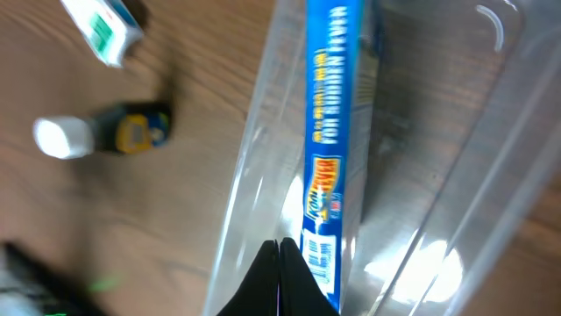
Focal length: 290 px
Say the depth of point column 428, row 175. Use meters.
0.218
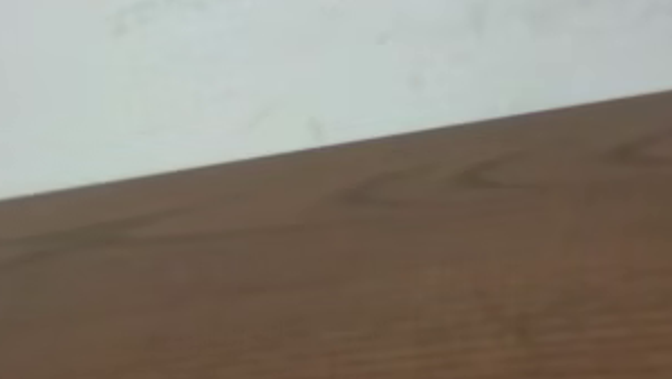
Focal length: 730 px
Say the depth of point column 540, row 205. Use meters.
0.483
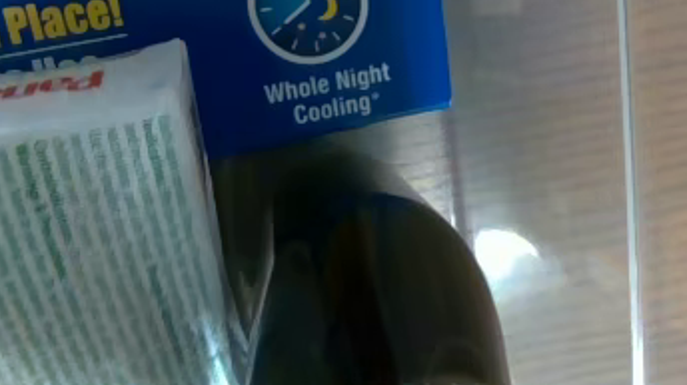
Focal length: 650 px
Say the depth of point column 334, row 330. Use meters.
0.081
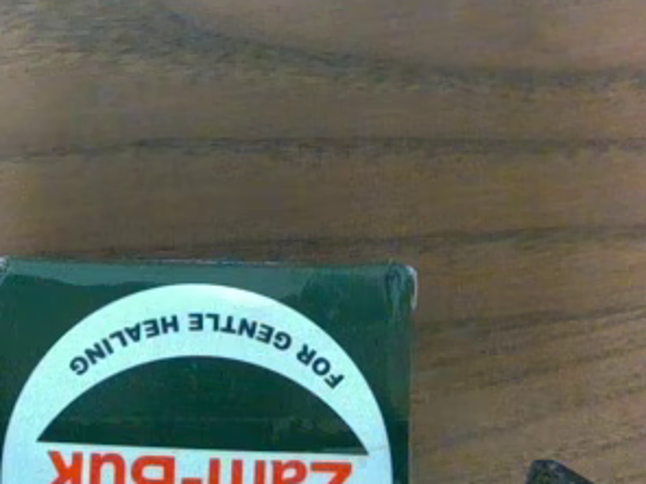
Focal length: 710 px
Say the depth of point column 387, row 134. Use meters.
0.132
